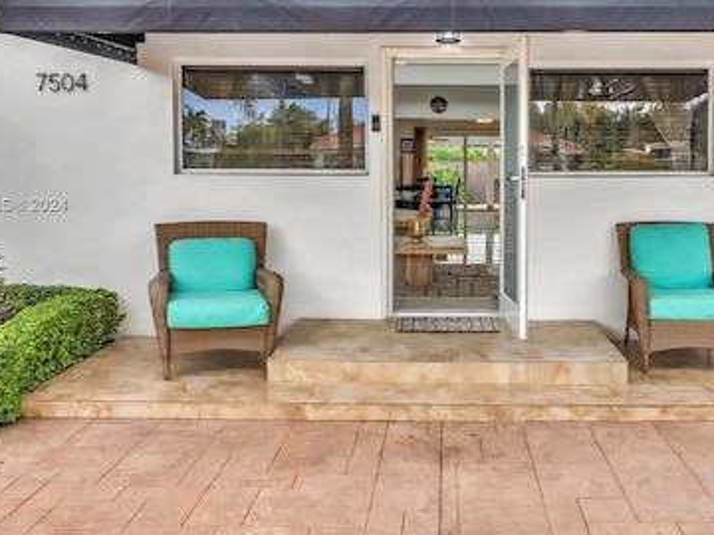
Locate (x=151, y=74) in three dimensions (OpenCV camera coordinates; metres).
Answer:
(-1.74, -1.67, 6.39)

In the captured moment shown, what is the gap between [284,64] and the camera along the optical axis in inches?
251

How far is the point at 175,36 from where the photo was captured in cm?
633

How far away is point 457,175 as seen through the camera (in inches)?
817

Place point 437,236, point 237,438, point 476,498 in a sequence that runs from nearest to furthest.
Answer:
point 476,498, point 237,438, point 437,236

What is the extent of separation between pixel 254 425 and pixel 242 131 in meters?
2.78

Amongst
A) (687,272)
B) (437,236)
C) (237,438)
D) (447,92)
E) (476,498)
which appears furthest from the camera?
(447,92)

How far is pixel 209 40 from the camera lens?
6.31 m

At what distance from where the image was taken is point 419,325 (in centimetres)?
613

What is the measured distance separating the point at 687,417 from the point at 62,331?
4.45 m

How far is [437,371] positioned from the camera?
5162 mm

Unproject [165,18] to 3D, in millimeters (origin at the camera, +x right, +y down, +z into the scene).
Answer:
(-1144, -1510, 4463)

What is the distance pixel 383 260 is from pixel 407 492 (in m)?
2.87

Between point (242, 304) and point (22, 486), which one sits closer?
point (22, 486)

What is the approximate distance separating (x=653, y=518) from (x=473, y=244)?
858cm

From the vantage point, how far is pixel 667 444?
4.29 metres

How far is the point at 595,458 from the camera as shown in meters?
4.14

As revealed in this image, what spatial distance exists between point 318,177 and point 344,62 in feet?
3.38

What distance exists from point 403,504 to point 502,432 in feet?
3.60

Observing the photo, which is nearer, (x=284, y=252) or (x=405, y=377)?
(x=405, y=377)

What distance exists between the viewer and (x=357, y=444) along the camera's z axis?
4490 millimetres

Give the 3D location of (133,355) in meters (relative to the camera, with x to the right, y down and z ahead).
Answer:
(-1.74, 0.68, 6.14)
